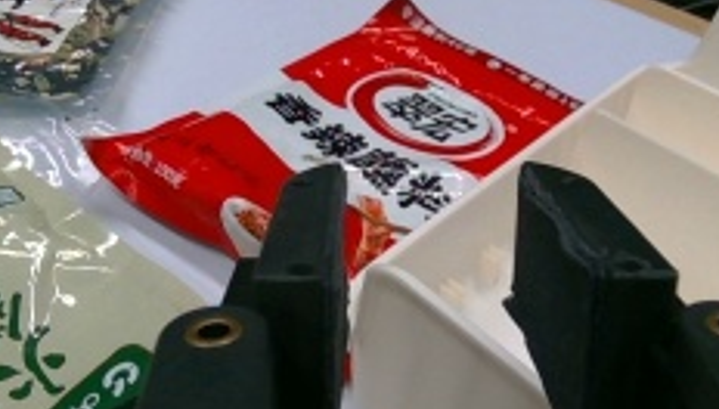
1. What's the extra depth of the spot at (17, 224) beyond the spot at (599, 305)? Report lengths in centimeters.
around 19.4 cm
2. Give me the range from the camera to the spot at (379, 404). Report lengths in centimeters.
around 18.9 cm
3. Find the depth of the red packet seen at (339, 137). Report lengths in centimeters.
around 31.8 cm
